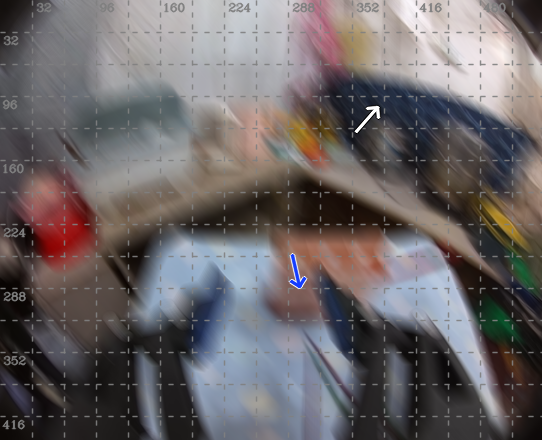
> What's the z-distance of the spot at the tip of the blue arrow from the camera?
Estimated at 28.1 cm.
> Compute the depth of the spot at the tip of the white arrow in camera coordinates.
About 100.9 cm from the camera.
